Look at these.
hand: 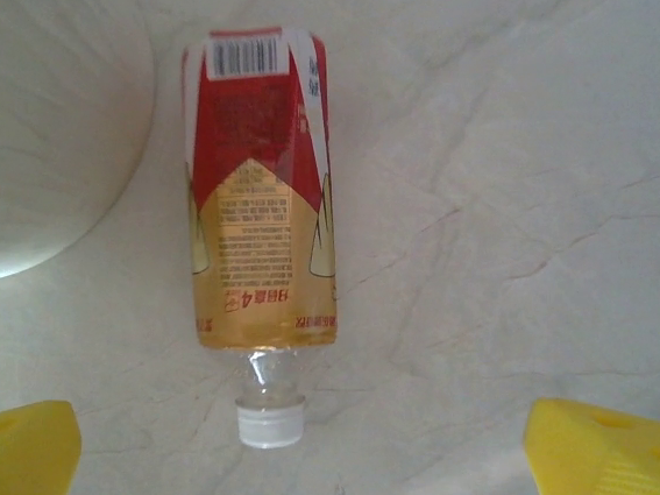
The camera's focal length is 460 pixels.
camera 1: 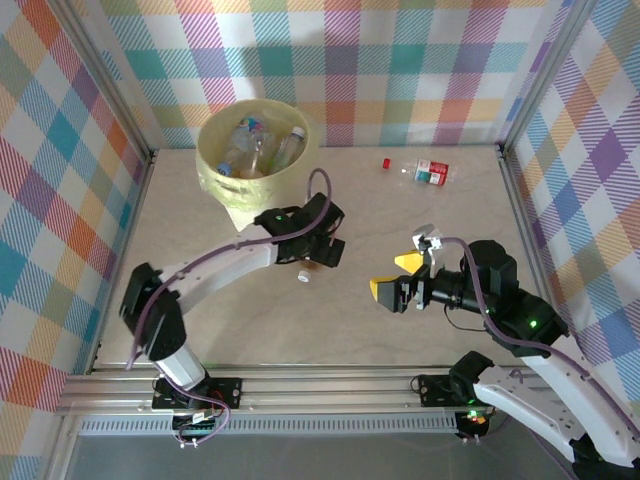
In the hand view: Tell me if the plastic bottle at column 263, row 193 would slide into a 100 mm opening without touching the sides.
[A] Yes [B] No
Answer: A
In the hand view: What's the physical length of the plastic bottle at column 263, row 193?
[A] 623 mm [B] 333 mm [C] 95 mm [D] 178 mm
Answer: D
